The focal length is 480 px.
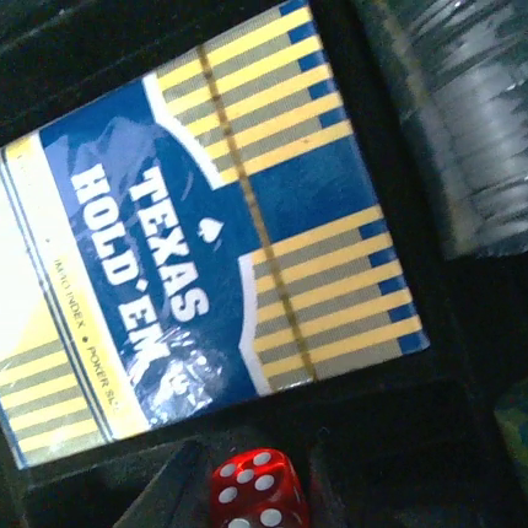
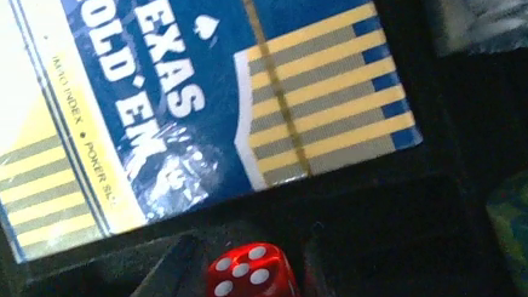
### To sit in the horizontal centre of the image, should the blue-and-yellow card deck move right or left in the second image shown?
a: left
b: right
b: right

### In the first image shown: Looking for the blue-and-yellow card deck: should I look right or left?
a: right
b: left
b: left

